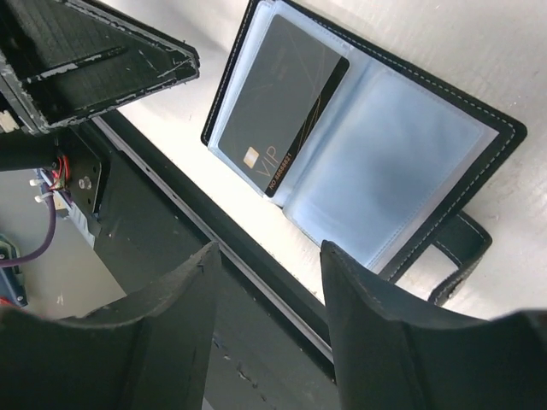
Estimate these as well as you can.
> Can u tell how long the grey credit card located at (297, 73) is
It measures roughly 8.4 cm.
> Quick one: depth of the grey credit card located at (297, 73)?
Maybe 17.4 cm.
